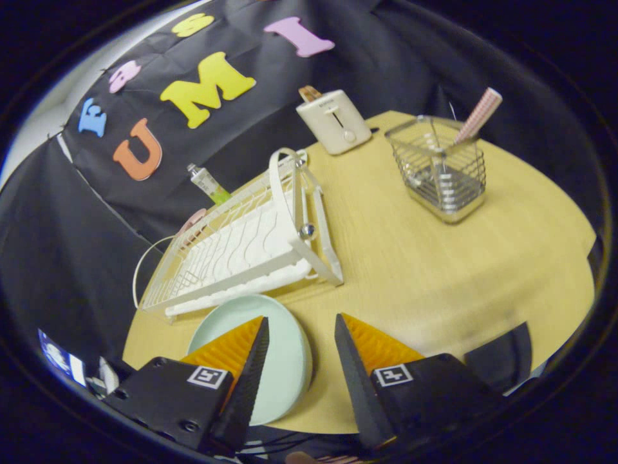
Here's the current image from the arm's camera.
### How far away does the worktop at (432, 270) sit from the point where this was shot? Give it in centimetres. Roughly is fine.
17 centimetres

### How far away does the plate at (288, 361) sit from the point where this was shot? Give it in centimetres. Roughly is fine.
17 centimetres

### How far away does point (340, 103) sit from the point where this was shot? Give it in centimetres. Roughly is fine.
38 centimetres

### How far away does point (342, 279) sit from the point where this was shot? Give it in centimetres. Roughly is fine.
22 centimetres

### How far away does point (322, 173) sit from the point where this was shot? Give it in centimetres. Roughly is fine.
49 centimetres

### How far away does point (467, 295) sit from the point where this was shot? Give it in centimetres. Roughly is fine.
13 centimetres

